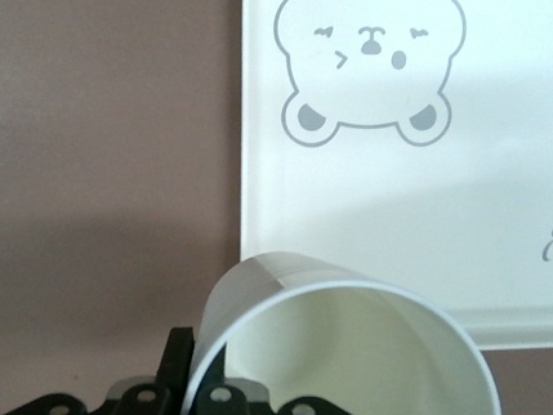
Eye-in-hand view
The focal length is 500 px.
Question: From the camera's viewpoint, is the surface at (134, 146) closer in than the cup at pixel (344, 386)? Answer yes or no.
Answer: no

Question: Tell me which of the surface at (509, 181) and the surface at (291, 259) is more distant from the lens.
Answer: the surface at (509, 181)

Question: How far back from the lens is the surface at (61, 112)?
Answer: 9.7 inches

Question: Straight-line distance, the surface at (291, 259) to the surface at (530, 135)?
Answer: 6.6 inches

